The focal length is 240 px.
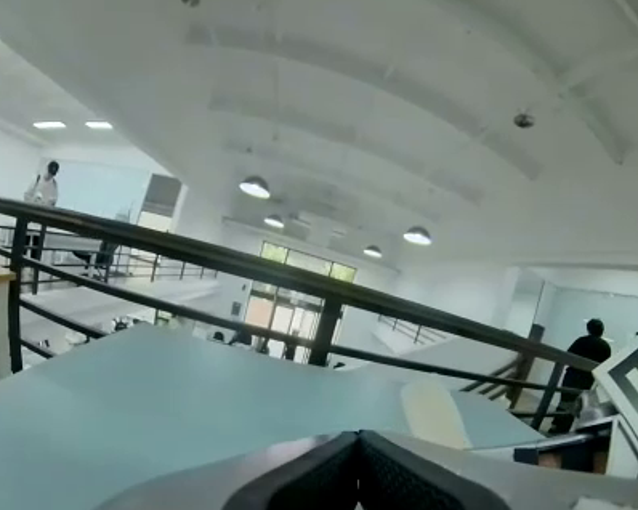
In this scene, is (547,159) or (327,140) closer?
(547,159)

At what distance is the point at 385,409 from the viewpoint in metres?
0.49

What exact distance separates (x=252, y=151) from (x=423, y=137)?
374.3 cm

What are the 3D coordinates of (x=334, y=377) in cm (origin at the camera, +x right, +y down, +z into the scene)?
(3.6, 35.0, 63.3)

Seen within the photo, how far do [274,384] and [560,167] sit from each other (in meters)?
4.56

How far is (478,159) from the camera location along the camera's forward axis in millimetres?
3458

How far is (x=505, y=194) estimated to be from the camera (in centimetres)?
379.3

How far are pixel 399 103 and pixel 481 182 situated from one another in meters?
2.10

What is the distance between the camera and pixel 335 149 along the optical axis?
4787 mm

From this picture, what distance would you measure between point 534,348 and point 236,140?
614.9cm

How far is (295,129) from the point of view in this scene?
14.803 feet

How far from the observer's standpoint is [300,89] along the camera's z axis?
361.7cm

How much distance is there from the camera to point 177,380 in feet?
1.35

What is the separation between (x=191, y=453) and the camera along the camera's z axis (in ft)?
0.81

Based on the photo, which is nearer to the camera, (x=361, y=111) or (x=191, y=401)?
(x=191, y=401)

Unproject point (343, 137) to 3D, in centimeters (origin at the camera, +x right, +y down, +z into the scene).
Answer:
(40.7, -219.3, 439.6)

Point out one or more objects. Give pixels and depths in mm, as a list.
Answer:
- railing (249, 267): 761 mm

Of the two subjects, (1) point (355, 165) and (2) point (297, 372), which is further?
(1) point (355, 165)
